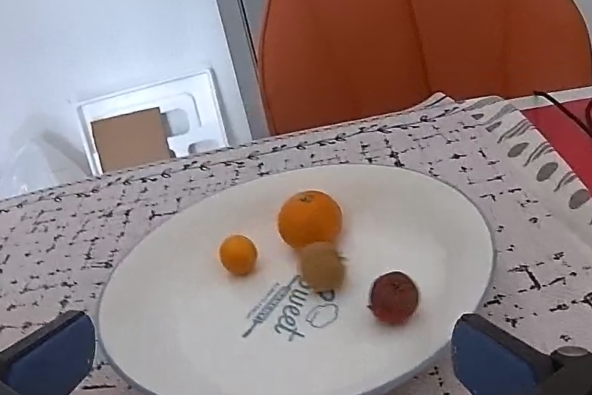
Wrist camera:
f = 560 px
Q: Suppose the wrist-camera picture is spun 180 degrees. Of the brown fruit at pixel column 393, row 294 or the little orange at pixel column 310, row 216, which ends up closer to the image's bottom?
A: the little orange
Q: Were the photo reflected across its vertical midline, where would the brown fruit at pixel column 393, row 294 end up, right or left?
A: left
